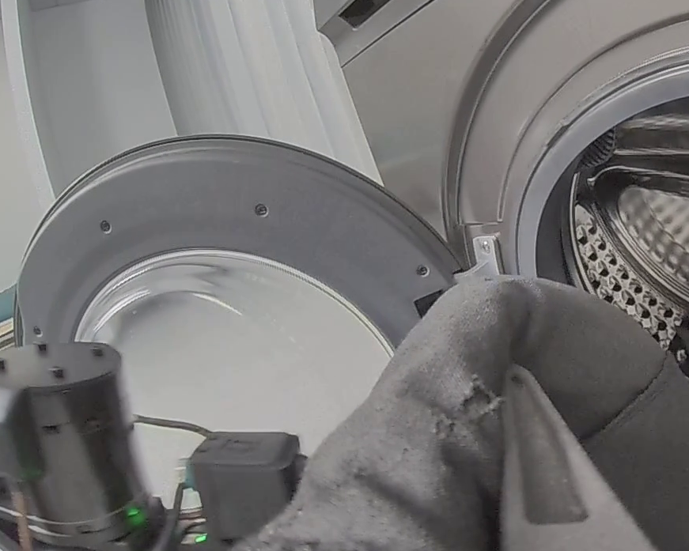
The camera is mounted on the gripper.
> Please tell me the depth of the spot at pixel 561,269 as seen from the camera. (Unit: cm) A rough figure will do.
Maybe 31cm.
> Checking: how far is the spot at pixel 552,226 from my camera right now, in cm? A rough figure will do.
The spot at pixel 552,226 sits about 28cm away.
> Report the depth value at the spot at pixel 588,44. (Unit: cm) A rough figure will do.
17cm from the camera.
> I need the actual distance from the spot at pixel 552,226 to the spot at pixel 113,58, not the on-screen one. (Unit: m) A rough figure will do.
Straight line: 4.17m.
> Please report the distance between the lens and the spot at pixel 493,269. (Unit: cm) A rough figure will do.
Looks like 33cm.
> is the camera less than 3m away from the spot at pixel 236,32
yes
